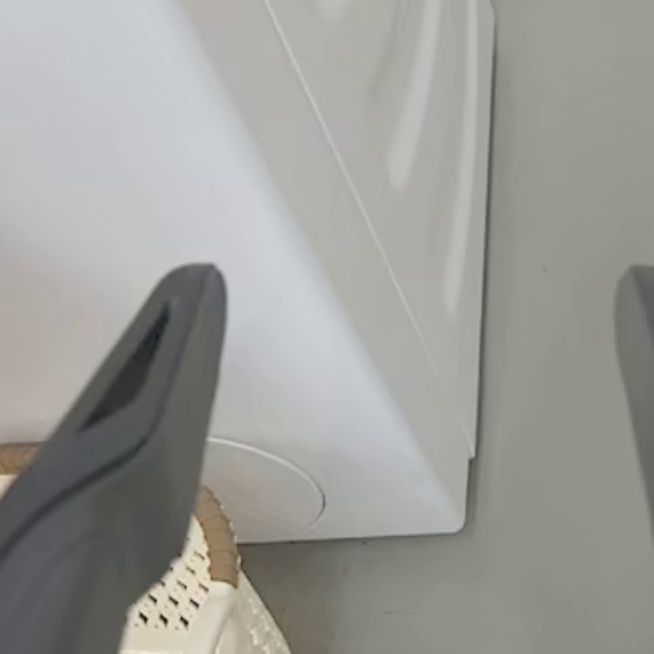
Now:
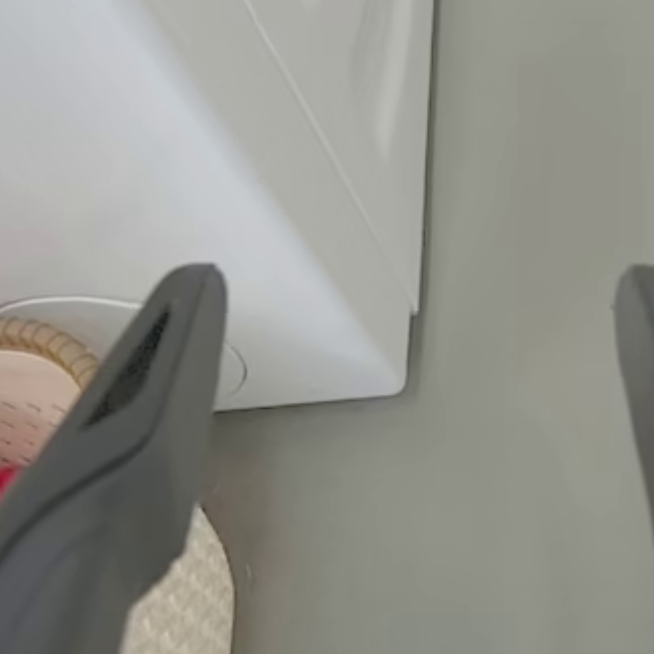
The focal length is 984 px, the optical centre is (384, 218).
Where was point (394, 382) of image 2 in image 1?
[454, 520]
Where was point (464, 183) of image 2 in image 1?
[517, 337]
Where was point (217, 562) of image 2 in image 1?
out of view
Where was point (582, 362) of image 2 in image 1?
[626, 508]
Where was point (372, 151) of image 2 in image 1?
[442, 311]
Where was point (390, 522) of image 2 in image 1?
[449, 651]
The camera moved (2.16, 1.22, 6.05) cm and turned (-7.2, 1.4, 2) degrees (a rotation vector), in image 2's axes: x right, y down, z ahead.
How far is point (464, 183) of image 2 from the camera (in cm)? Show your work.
Same point in image 1: (517, 337)
Lens distortion: small
Corrected for the turn = (517, 337) rotated by (7.2, -1.4, -2) degrees = (494, 208)
Shift in x = 494 - 464 = 30 px
Pixels from centre = 494 - 384 = 110 px
Depth = (focal length · move right - pixels from centre · move ahead) / shift = (984 · 2.16 - 110 · 6.05) / 30 = (2125.44 - 665.5) / 30 = 1459.94 / 30 = 48.7 cm
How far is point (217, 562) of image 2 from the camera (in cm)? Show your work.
Same point in image 1: out of view, so can't triangulate
Estimated depth ≈ 37.6 cm
